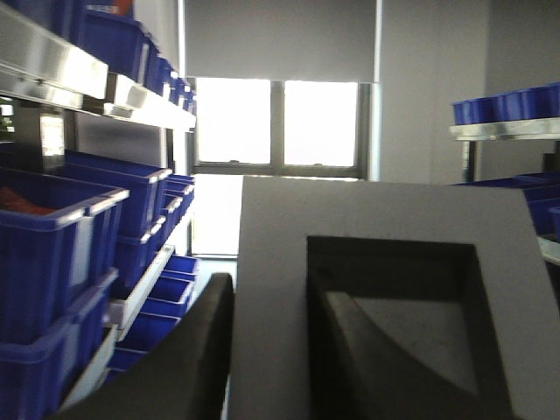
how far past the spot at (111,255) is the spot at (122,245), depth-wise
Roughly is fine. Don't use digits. two hundred fifty-six millimetres
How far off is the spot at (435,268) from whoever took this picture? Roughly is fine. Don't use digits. one hundred thirty-three millimetres
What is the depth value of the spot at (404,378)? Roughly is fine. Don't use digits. seventy-one millimetres
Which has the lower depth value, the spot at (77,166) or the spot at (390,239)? the spot at (390,239)
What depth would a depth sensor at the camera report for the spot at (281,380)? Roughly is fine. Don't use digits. one hundred three millimetres
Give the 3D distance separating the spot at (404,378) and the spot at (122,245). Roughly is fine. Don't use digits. one thousand one hundred fifteen millimetres
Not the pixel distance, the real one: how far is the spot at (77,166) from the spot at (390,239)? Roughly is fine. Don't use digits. one thousand forty-seven millimetres
